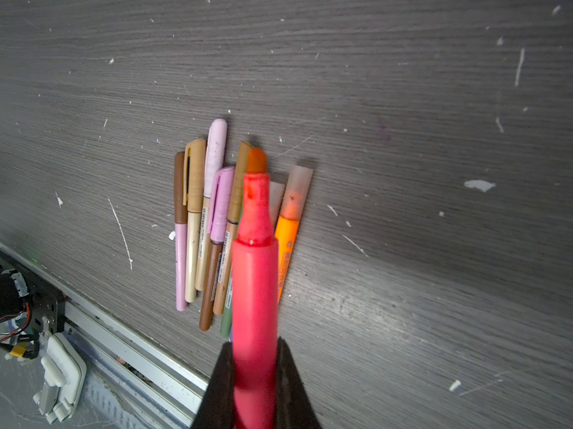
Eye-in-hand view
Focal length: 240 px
The range offset of the point at [4, 369] beyond the point at [504, 364] is 20.5 centimetres.
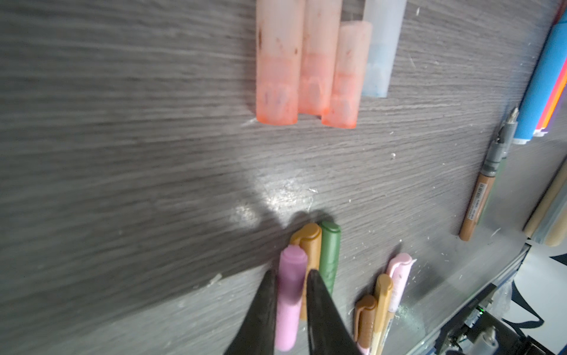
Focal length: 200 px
The range offset of the point at [301, 257] beyond the point at [225, 82] is 2.8 centimetres.
